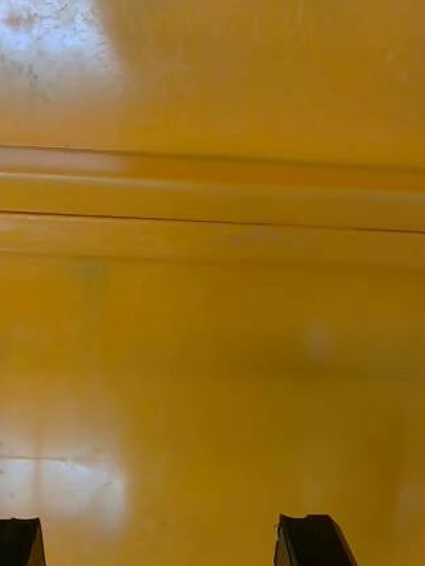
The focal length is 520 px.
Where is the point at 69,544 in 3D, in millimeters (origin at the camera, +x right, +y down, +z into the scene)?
(-87, 159, 309)

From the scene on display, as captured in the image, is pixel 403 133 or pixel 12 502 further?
pixel 12 502

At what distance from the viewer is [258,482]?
309mm

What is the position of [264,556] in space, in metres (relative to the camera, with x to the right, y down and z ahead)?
(0.032, 0.170, 0.325)

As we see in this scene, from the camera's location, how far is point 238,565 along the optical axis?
0.325 meters

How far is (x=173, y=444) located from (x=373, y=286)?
0.459ft

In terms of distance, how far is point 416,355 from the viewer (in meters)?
0.295

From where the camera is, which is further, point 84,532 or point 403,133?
point 84,532

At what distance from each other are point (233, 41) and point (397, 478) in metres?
0.260

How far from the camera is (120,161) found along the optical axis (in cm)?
23.1

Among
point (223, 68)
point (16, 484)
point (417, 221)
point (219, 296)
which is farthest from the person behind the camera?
point (16, 484)

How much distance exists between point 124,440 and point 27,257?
117 millimetres

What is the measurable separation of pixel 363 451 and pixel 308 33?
0.740ft

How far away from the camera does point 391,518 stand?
0.327 meters

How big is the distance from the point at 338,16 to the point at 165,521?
0.285 metres

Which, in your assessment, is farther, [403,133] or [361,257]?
[403,133]

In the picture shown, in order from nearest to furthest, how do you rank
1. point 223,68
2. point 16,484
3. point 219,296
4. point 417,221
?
point 417,221
point 223,68
point 219,296
point 16,484

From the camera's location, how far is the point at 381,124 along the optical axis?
0.841 feet

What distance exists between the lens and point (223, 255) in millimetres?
201

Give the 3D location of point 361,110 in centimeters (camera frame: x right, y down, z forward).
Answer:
(7.0, -8.1, 25.4)

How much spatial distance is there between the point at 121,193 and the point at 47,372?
5.09 inches

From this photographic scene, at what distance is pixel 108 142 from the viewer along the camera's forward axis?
0.244 meters

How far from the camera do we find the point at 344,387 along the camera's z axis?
0.296 meters
